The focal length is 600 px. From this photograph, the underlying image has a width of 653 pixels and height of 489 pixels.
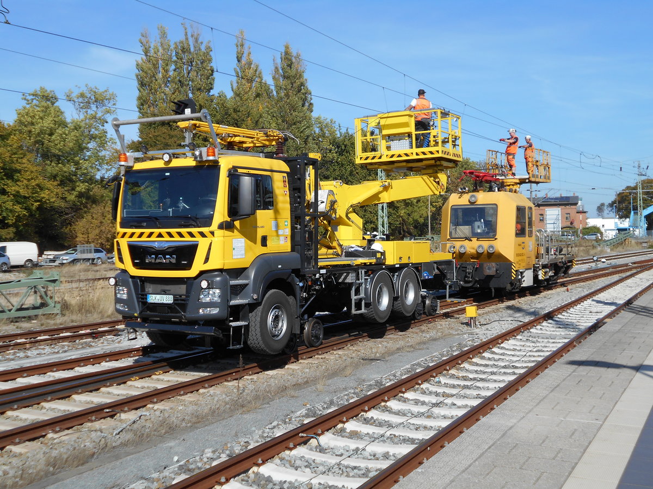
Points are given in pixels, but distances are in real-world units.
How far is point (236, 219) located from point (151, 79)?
45.3m

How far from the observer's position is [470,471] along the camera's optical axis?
503 cm

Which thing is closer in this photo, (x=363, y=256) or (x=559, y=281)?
(x=363, y=256)

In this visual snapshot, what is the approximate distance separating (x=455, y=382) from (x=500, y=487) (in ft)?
12.4

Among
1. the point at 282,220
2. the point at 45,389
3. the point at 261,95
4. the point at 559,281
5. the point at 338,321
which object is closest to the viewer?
the point at 45,389

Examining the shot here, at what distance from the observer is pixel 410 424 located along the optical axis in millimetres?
6613

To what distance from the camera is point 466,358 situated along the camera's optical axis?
983 cm

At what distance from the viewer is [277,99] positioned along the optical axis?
4712cm

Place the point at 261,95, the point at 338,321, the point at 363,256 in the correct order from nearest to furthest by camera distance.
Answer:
the point at 363,256
the point at 338,321
the point at 261,95

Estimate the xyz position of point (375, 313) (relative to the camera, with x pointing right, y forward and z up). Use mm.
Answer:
(978, 11977, -1393)

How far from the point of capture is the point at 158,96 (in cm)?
4919

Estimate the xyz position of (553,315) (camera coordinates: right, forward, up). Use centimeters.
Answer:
(572, 1505, -179)

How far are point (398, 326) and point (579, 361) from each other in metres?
4.57

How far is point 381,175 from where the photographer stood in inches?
1139

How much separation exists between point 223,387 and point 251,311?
3.84 feet

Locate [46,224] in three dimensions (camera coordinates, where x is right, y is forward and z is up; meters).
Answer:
(-23.16, 49.34, 1.69)

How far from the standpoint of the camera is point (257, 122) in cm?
4216

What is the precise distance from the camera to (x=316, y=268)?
10.2m

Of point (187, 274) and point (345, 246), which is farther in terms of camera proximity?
point (345, 246)

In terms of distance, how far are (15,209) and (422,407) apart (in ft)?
127

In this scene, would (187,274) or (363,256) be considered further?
(363,256)

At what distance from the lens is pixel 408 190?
1349 cm

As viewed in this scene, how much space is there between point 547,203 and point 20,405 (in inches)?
2592
